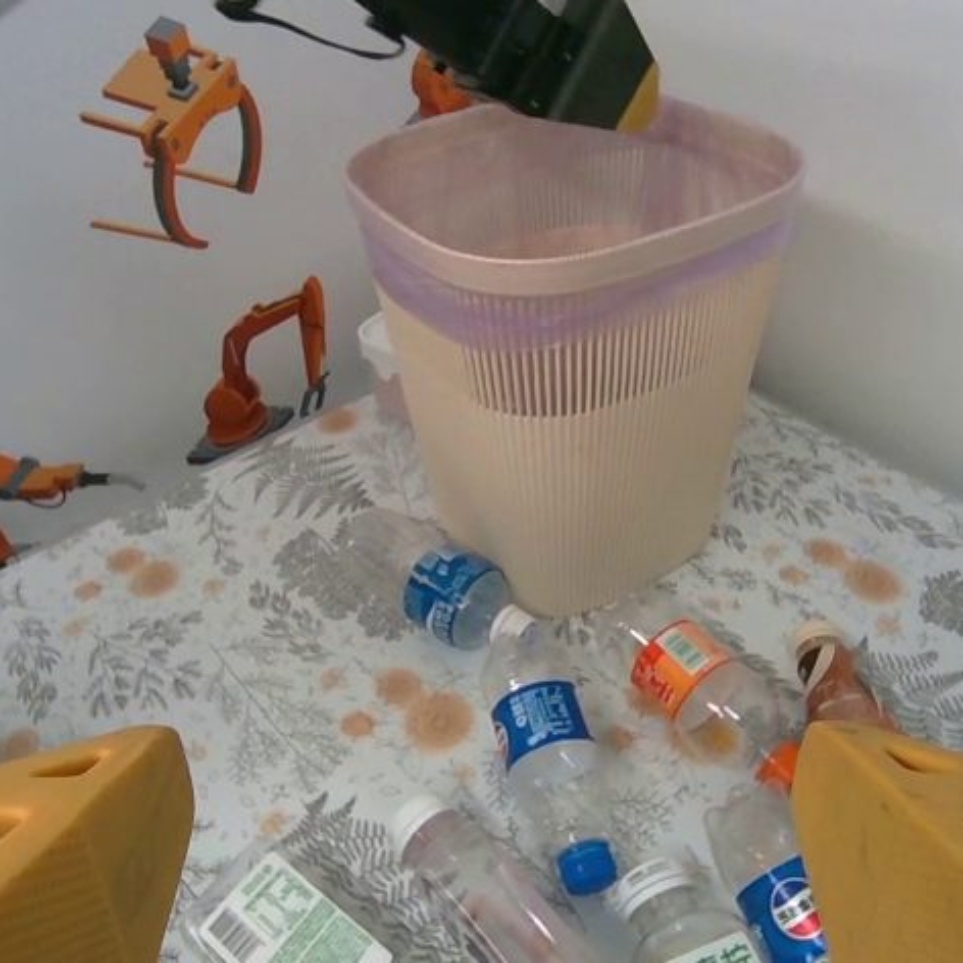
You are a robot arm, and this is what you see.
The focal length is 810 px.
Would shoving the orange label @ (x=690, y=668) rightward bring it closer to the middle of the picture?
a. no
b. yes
a. no
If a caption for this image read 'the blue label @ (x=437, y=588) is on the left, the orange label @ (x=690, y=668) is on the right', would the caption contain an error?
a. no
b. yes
a. no
